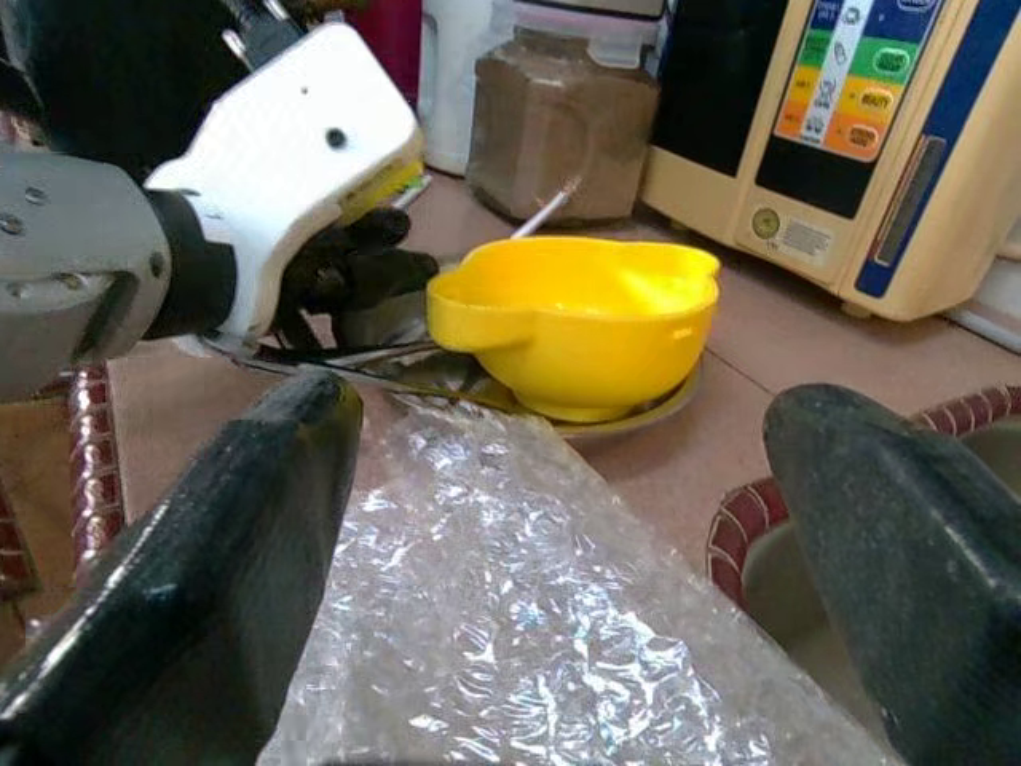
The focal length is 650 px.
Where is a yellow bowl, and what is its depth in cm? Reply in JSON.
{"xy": [576, 326], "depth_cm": 22.3}
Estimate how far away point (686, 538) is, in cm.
22.4
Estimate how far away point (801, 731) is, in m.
0.130
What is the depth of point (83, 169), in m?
0.168
